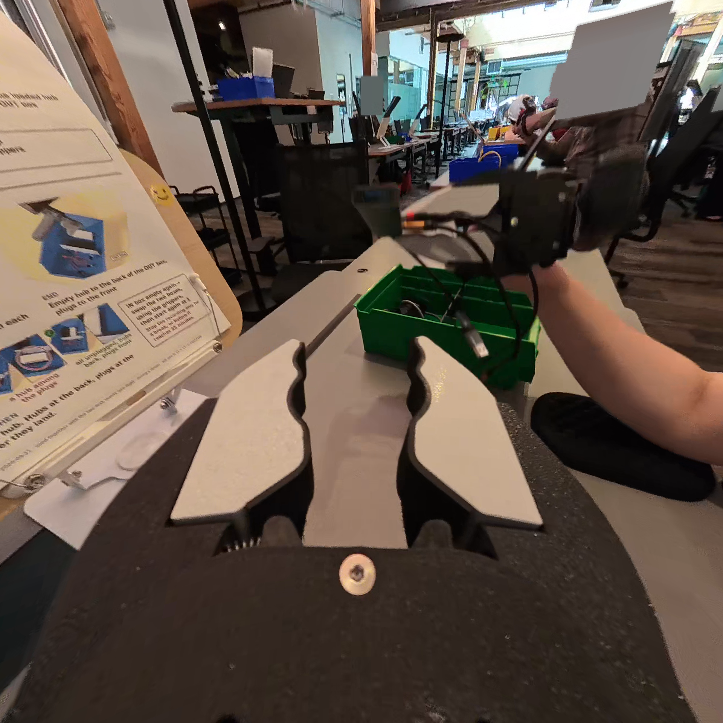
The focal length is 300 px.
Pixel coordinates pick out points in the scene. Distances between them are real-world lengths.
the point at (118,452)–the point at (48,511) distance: 0.085 m
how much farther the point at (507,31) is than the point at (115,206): 4.573 m
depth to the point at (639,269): 2.399 m
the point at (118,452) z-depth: 0.412 m
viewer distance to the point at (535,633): 0.043 m
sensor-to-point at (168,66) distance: 4.059 m
